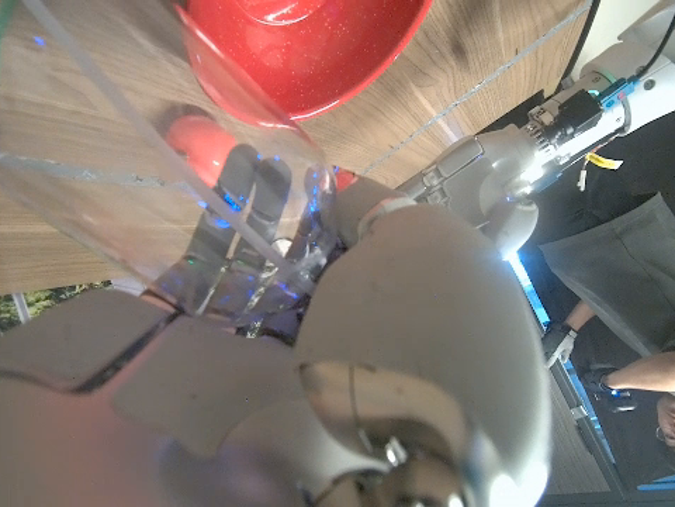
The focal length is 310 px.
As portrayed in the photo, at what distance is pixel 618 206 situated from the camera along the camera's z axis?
1.244m

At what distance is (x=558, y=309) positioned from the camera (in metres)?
1.662

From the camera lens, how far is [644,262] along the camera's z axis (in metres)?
1.227

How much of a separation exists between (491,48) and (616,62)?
14.1 cm

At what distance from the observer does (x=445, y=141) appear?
684 millimetres

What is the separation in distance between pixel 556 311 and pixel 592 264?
43.3cm

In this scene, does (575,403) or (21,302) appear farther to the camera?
(575,403)

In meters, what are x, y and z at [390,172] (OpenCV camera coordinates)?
(0.111, -0.159, 0.686)

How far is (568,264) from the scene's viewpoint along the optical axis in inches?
54.27

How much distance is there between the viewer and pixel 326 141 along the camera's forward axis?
441 millimetres

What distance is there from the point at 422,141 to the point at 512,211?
0.303 metres

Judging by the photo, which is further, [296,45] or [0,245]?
[0,245]

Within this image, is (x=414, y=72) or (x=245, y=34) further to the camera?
(x=414, y=72)

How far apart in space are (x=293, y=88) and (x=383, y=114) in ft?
0.724

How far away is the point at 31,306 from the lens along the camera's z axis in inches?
16.19

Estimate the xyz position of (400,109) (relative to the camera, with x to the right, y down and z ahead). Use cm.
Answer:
(8.7, -18.8, 45.7)

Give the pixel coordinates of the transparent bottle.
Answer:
(134, 141)

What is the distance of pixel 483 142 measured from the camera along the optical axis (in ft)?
1.144
